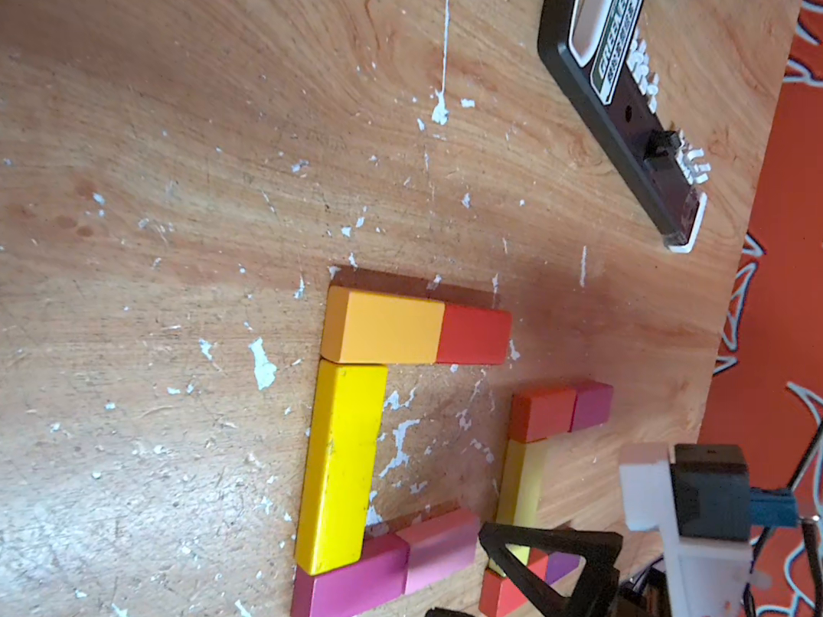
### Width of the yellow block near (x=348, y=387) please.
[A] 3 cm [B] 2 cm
A

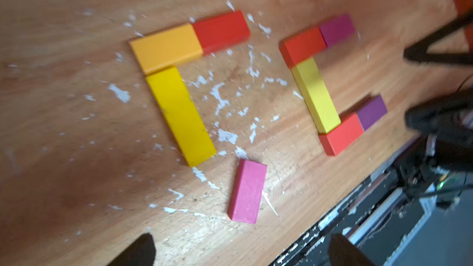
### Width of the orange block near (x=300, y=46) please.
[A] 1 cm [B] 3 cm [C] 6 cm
B

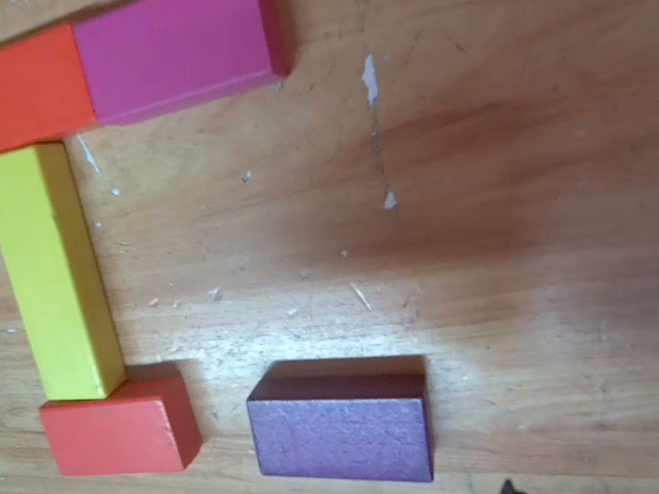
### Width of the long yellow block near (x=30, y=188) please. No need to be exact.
3 cm

